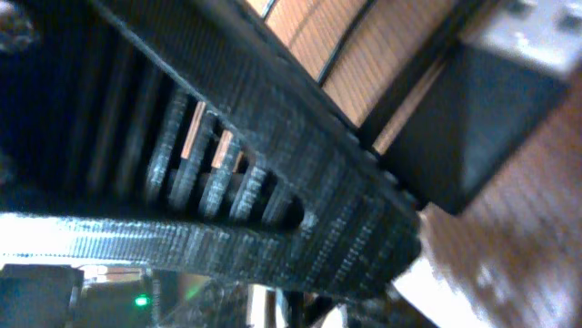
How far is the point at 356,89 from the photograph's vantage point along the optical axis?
0.457 feet

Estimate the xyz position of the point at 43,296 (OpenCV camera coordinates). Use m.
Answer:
(-0.244, 0.133, 0.291)

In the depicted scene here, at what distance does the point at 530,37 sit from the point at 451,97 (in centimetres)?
2.5

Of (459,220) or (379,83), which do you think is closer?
(459,220)

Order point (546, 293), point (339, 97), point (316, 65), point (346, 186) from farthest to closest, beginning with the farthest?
point (316, 65)
point (339, 97)
point (546, 293)
point (346, 186)

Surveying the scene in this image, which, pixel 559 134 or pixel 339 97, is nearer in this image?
pixel 559 134

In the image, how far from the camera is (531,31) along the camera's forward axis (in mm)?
82

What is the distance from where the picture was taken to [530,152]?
0.259ft

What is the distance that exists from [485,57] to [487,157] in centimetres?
3.2

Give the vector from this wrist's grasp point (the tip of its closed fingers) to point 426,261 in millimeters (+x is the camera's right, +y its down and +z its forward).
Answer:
(47, -2, 4)

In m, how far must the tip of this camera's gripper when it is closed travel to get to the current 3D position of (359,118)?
0.075

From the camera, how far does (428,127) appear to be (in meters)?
0.105

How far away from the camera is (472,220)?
8.9 centimetres

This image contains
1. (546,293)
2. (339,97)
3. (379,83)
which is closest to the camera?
(546,293)

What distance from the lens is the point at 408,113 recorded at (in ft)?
0.371

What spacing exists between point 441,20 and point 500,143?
2.00 inches

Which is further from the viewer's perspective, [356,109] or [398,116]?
[356,109]

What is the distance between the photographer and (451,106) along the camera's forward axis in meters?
0.099

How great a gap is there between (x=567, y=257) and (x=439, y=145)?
0.146ft

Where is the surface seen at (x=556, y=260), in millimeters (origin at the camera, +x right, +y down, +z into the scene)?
(66, 24, 72)

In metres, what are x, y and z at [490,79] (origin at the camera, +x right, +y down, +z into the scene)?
(0.062, -0.025, 0.090)

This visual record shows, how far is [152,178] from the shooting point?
0.148ft

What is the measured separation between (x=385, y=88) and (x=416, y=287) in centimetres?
7.8

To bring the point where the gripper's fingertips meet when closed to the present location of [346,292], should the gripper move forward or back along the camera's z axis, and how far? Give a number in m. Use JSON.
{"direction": "back", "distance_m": 0.053}

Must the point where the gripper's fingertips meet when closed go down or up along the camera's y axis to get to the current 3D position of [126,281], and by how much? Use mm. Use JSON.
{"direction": "down", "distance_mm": 106}

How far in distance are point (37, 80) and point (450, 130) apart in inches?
4.18

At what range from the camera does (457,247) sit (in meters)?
0.091
